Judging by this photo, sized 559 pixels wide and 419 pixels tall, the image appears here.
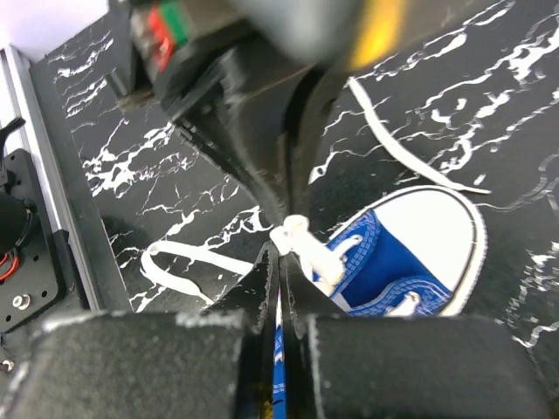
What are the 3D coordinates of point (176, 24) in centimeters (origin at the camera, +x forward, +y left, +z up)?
(7.1, 2.2, 4.0)

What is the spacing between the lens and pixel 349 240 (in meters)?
0.22

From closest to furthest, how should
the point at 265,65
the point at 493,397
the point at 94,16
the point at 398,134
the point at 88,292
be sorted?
the point at 493,397 < the point at 265,65 < the point at 398,134 < the point at 88,292 < the point at 94,16

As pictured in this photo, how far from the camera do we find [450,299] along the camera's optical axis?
20.5 cm

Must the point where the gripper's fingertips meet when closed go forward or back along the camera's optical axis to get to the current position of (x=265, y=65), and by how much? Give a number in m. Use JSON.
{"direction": "back", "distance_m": 0.071}

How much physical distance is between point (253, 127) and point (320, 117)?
0.118 ft

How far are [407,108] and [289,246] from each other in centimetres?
19.2

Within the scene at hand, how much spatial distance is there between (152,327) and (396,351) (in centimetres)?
2.4

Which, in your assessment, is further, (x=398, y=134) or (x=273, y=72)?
(x=398, y=134)

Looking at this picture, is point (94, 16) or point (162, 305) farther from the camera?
point (94, 16)

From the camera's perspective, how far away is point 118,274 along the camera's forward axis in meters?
0.31

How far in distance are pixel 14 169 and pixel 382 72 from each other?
405 millimetres

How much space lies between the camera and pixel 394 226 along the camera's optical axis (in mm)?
216

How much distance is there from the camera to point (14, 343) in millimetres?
303

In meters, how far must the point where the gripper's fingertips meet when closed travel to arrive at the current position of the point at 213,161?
0.05

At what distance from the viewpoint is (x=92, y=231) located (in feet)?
1.09

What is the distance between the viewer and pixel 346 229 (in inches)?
9.29

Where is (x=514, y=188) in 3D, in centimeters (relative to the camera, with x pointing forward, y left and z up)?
(24.6, -16.8, 1.8)

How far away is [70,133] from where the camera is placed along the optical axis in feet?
1.28

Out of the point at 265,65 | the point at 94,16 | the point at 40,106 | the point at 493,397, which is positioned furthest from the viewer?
the point at 94,16

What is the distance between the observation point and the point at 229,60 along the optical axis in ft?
0.25

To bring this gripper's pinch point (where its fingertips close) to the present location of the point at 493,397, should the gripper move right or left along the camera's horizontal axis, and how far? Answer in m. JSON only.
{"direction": "right", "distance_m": 0.020}

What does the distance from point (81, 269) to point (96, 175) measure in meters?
0.10

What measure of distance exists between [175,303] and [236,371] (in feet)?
0.87

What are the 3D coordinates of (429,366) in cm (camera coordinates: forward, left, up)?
(3.1, -1.3, -1.4)

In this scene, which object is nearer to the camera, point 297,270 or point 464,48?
point 297,270

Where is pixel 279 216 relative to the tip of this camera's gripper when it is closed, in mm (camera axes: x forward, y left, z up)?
(12, 0, 18)
